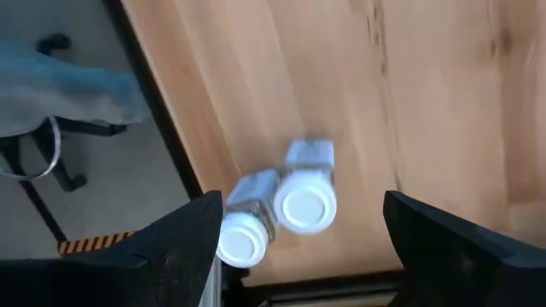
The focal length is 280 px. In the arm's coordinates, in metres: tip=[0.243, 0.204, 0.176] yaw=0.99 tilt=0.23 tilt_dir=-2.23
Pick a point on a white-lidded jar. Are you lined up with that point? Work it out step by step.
White-lidded jar: pixel (304, 201)
Going straight down, the gripper lands at: (330, 113)
Offset right in the image ≈ -0.009 m
Offset up in the image ≈ -0.042 m
Image right, in the arm's axes = (cos(yaw), sin(yaw)) = (cos(0.99), sin(0.99)) = (0.549, 0.836)
Image up, in the arm's axes = (-sin(yaw), cos(yaw)) = (-0.836, 0.549)
Move = offset right × image right + offset up × image up = -0.009 × (0.549, 0.836) + (-0.042) × (-0.836, 0.549) = (0.030, -0.031) m
New position = tip + move = (0.243, 0.204) + (0.030, -0.031) = (0.273, 0.173) m
Length of the move = √(0.030² + (-0.031)²) = 0.043 m
Lined up (within 0.02 m)? 0.043 ≥ 0.02, so no
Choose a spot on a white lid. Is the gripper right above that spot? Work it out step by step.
White lid: pixel (243, 233)
Going straight down, the gripper lands at: (330, 113)
Offset right in the image ≈ -0.055 m
Offset up in the image ≈ -0.074 m
Image right, in the arm's axes = (cos(yaw), sin(yaw)) = (cos(0.99), sin(0.99)) = (0.549, 0.836)
Image up, in the arm's axes = (-sin(yaw), cos(yaw)) = (-0.836, 0.549)
Move = offset right × image right + offset up × image up = -0.055 × (0.549, 0.836) + (-0.074) × (-0.836, 0.549) = (0.032, -0.087) m
New position = tip + move = (0.243, 0.204) + (0.032, -0.087) = (0.275, 0.117) m
Length of the move = √(0.032² + (-0.087)²) = 0.093 m
Lined up (within 0.02 m)? 0.093 ≥ 0.02, so no
